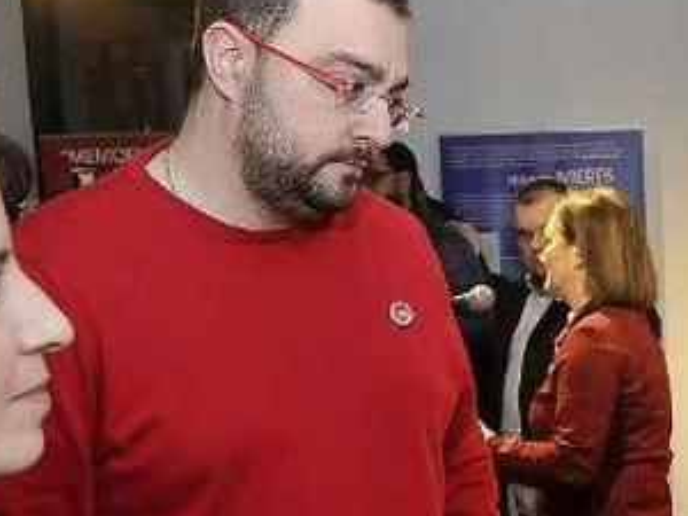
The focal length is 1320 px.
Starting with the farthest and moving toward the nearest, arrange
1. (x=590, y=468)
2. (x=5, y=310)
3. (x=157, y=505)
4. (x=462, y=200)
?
(x=462, y=200) → (x=590, y=468) → (x=157, y=505) → (x=5, y=310)

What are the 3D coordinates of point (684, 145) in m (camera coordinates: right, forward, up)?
(1.59, 6.05, 0.53)

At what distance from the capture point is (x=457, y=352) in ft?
5.45

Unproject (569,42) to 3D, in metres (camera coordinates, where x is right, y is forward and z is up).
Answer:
(1.05, 6.11, 1.00)

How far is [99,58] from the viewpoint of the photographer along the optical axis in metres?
6.95

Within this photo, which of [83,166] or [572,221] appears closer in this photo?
[572,221]

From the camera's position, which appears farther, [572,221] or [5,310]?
[572,221]

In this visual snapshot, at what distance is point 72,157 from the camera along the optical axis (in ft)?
21.9

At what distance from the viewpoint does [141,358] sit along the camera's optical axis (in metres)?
1.37

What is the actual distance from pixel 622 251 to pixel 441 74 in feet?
11.4

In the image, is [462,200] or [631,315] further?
[462,200]

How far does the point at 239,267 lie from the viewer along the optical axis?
1.45m

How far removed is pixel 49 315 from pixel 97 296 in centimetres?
51

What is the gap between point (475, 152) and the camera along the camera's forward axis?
618 cm

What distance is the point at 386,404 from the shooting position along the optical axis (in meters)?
1.48

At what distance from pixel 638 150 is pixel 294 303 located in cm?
485

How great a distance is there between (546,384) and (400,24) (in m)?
1.56

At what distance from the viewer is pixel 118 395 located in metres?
1.36

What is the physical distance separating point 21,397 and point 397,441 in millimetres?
693

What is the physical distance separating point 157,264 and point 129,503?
25 cm

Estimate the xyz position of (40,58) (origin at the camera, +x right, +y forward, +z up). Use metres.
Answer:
(-1.48, 6.93, 0.98)

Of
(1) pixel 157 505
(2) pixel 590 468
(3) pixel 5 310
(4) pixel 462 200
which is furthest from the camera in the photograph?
(4) pixel 462 200

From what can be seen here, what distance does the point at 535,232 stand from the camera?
4.02 metres
